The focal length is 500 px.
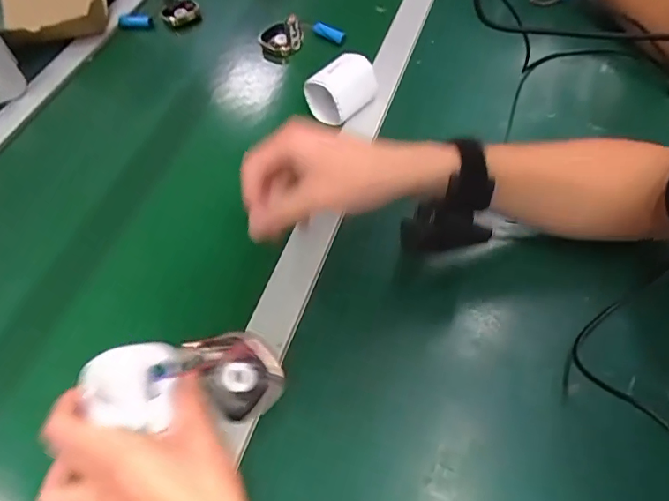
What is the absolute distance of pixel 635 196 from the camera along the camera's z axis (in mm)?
395

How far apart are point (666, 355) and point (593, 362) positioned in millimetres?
52

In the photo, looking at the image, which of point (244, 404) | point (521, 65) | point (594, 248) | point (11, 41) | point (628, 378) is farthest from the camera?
point (11, 41)

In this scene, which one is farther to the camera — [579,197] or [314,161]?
[579,197]

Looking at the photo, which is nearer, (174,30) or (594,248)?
(594,248)

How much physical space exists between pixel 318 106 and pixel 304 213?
0.251 meters

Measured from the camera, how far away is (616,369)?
384 mm

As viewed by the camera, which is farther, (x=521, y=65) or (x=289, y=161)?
(x=521, y=65)

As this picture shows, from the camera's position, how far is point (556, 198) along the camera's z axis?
40.2 centimetres

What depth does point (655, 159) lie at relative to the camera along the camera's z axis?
0.381 metres

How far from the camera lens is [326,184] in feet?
1.175

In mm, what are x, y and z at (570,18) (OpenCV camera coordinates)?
(276, -271, 585)

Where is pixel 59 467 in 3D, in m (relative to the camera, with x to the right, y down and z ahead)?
(-0.170, 0.134, 0.309)

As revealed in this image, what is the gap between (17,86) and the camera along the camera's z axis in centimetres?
68.6

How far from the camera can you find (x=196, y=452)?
308 mm

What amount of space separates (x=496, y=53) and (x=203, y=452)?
45.9 cm

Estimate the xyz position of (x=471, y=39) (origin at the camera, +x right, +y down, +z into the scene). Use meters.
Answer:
(0.138, -0.212, 0.502)

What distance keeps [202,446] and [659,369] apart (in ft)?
1.097

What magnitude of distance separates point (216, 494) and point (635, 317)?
13.26 inches

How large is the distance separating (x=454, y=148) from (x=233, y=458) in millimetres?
256

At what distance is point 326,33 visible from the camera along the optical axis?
693mm

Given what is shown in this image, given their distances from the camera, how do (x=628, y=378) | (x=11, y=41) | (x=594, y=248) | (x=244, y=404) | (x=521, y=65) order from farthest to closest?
(x=11, y=41)
(x=521, y=65)
(x=594, y=248)
(x=628, y=378)
(x=244, y=404)

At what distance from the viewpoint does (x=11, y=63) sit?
26.59 inches
